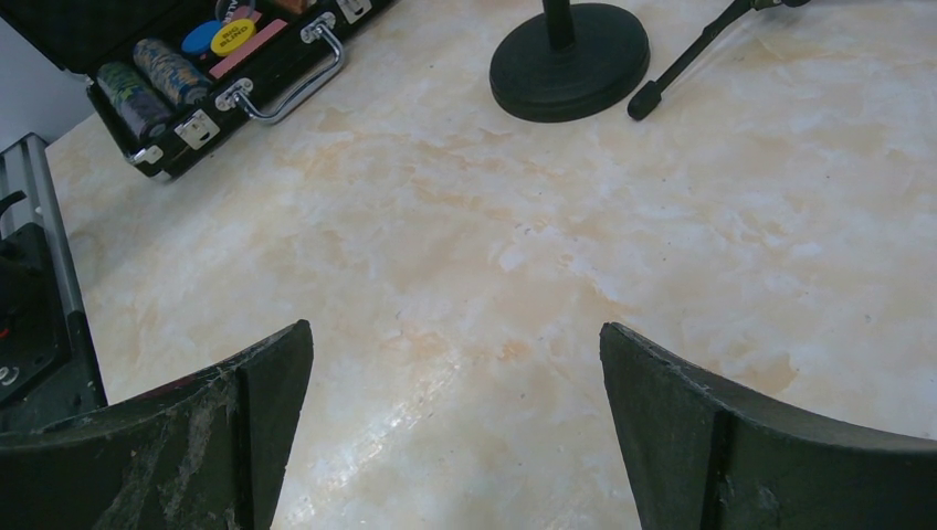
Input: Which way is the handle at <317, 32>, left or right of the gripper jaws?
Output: left
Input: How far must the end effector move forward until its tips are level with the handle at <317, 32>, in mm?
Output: roughly 349 mm
